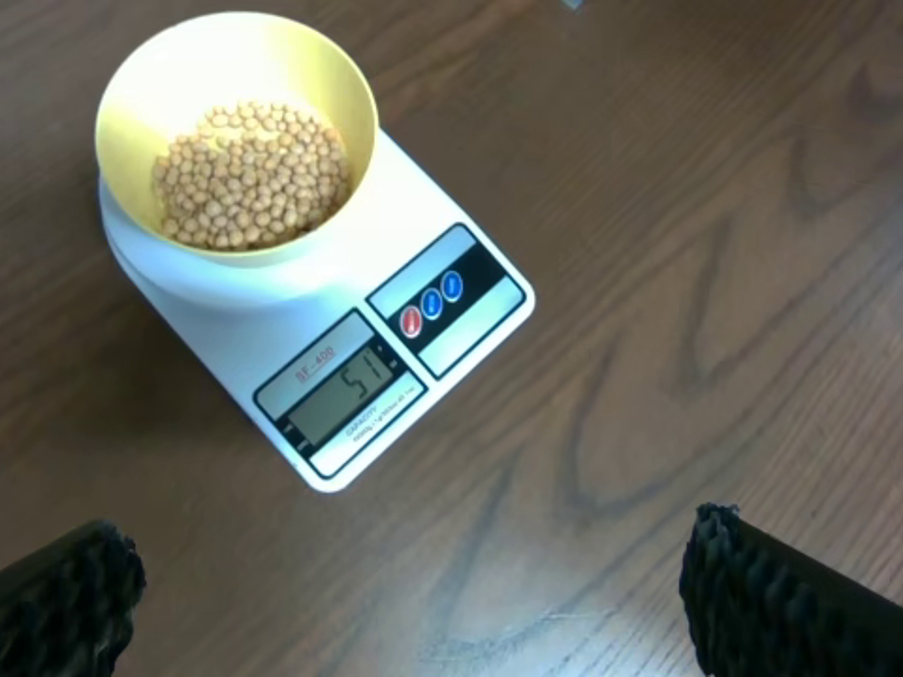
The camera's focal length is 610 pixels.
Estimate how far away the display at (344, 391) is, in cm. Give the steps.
True size ≈ 5.1 cm
Edge pixels: (301, 430), (380, 360)
Size in pixels = √((380 - 301)² + (430 - 360)²) = 106 px
Depth = focal length × true size / size in pixels = 610 × 5.1 / 106 = 29.3 cm
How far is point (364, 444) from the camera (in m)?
0.29
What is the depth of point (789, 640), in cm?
7.3
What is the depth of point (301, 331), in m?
0.30
